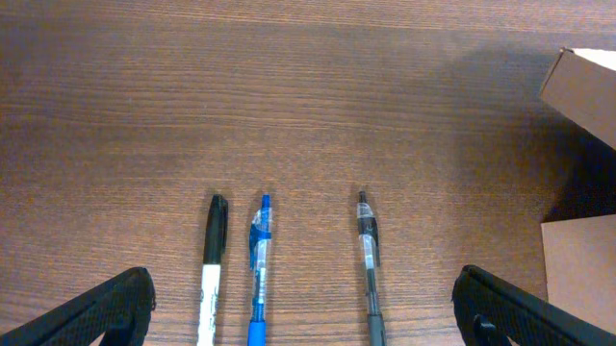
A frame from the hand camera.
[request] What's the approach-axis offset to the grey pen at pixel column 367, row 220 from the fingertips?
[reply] Depth-wise, along the approach, the grey pen at pixel column 367, row 220 lies in front of the fingers by 123 millimetres.
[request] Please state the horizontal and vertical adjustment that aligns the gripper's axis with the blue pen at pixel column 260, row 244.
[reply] Aligning the claw with the blue pen at pixel column 260, row 244 in gripper coordinates takes 34 millimetres left and 72 millimetres down.
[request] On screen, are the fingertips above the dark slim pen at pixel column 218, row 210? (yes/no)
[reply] No.
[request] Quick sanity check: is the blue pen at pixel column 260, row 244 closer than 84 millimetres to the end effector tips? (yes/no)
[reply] No.
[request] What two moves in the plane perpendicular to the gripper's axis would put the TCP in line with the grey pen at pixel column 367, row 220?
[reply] To line the gripper up with the grey pen at pixel column 367, row 220 in its own frame, it should move 44 millimetres right and 61 millimetres down.
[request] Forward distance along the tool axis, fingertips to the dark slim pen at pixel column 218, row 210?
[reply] Only counting the approach direction, the dark slim pen at pixel column 218, row 210 is forward of the fingertip plane by 124 millimetres.
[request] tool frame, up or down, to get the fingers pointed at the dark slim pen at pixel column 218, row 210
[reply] In the gripper frame, the vertical direction toward the dark slim pen at pixel column 218, row 210 is down.
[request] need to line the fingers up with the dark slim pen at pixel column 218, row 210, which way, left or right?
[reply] Relative to the end effector, the dark slim pen at pixel column 218, row 210 falls on the left.
